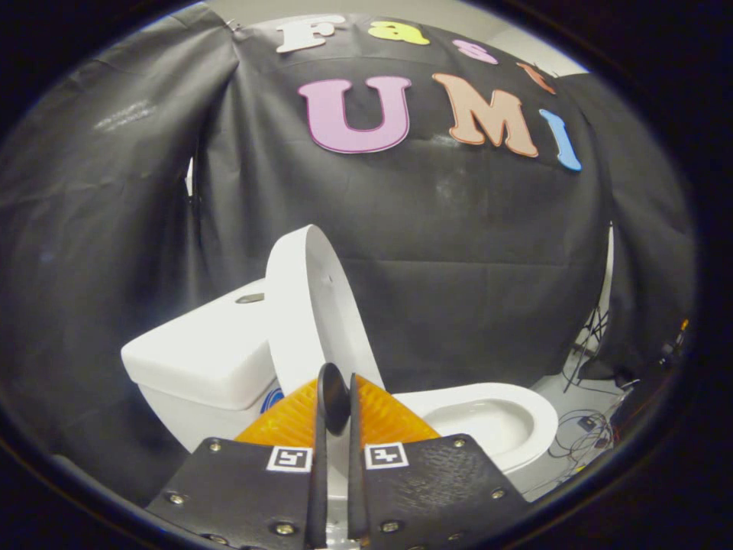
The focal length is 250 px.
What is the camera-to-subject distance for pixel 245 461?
0.053 m

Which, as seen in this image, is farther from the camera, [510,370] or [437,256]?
[510,370]

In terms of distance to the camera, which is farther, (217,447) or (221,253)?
(221,253)

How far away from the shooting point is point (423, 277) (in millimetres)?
663

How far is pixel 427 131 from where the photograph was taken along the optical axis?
0.573 meters

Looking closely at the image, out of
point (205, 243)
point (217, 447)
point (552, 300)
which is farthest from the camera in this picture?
point (552, 300)

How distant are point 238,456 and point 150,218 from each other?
566 mm

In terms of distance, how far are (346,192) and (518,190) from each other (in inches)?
20.22

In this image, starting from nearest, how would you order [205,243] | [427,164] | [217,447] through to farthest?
[217,447] < [205,243] < [427,164]

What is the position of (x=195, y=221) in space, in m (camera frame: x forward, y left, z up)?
(0.494, 0.409, 0.155)

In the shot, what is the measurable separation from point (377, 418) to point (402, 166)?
0.657m

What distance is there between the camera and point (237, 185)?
53.5 cm

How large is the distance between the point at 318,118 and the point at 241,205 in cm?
36.2

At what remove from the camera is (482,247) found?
2.117 feet

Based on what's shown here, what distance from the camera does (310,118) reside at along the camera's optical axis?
57.2 cm

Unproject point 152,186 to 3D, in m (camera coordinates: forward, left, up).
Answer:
(0.361, 0.456, 0.235)

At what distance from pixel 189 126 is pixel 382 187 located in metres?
0.559

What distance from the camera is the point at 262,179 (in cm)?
59.6

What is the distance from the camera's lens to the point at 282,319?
15.2 centimetres

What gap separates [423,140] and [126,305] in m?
0.851

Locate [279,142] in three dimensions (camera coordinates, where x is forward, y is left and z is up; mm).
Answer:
(585, 231, 436)

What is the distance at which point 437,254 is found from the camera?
0.651 meters

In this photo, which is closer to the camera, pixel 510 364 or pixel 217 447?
pixel 217 447
